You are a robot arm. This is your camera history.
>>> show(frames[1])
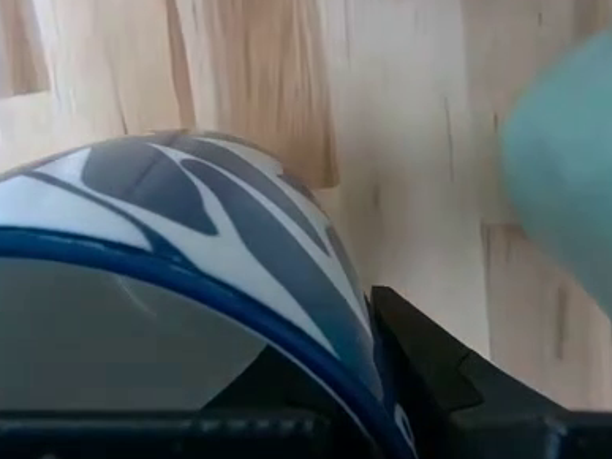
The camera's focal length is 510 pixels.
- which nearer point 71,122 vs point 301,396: point 301,396
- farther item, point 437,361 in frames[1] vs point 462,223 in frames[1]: point 462,223 in frames[1]
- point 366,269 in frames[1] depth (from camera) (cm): 17.2
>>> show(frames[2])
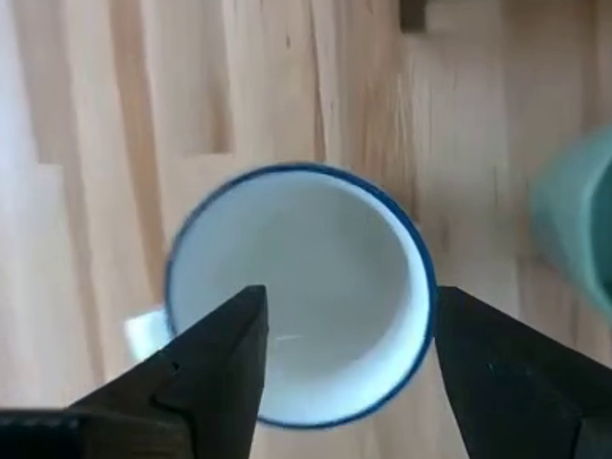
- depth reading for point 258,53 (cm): 25.6
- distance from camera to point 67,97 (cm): 27.6
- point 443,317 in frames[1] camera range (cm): 17.4
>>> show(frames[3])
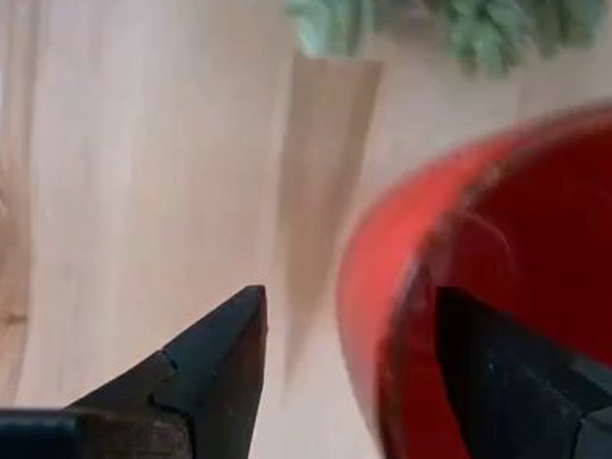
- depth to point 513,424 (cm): 7.5
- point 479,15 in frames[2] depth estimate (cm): 23.7
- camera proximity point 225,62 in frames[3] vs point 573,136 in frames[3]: point 573,136 in frames[3]
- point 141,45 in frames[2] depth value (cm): 26.7
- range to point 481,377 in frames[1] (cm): 6.7
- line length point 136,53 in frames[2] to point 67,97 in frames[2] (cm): 4.7
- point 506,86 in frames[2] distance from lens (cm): 23.8
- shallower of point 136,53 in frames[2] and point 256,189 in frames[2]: point 256,189 in frames[2]
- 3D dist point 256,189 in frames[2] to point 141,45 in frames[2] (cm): 15.4
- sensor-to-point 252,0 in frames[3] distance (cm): 17.3
